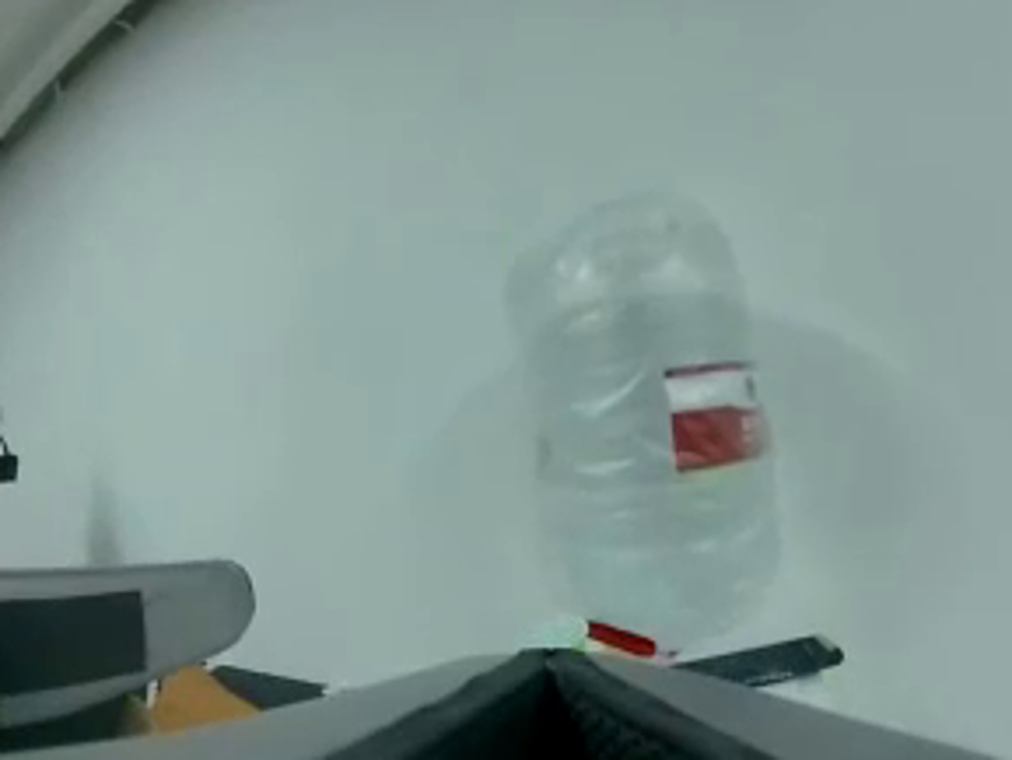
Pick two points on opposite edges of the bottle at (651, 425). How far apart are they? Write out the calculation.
Real size ≈ 24.4 cm
Opposite edges: (532, 444), (764, 409)
Size in the image = sqrt((764 - 532)^2 + (444 - 409)^2) = 235 px
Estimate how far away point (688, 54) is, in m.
0.78
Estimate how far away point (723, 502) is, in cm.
48.5
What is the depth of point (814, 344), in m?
0.71
